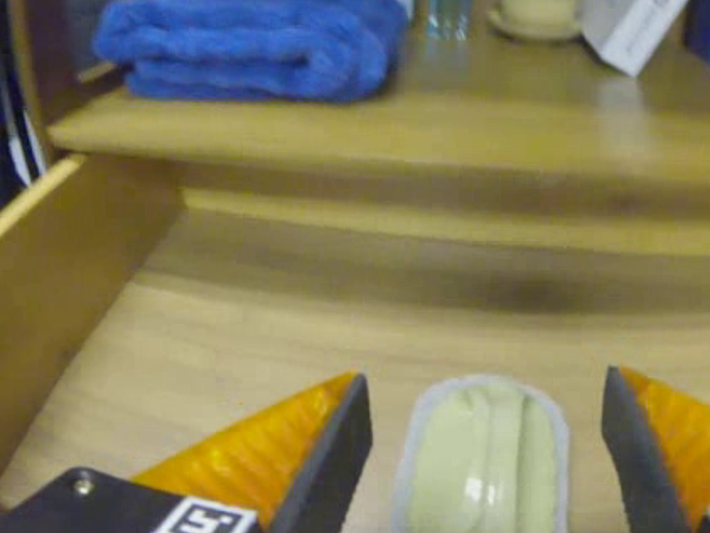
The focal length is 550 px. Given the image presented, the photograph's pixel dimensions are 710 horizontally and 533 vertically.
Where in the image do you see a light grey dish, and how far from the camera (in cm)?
(483, 481), 22.6 cm

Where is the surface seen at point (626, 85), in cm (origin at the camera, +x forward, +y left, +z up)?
(34.0, -19.1, 14.7)

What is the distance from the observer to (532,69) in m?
0.362

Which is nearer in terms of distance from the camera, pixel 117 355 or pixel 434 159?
pixel 434 159

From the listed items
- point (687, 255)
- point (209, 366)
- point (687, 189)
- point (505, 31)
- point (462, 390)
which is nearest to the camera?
point (687, 189)

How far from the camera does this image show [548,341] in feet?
1.011

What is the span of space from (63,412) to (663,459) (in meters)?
0.296

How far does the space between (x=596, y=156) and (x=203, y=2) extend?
0.246 m

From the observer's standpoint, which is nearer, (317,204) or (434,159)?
(434,159)

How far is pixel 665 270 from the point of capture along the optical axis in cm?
34.3

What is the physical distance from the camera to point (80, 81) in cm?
29.3

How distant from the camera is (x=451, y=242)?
0.382 metres

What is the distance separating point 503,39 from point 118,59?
12.86 inches

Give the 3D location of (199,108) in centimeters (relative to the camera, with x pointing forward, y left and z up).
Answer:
(29.9, 9.3, 9.8)

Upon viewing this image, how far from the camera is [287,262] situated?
371mm

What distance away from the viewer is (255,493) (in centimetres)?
10.1

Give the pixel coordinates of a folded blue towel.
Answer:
[252, 34]

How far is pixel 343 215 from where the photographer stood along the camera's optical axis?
39.0 cm

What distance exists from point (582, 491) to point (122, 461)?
0.228 meters
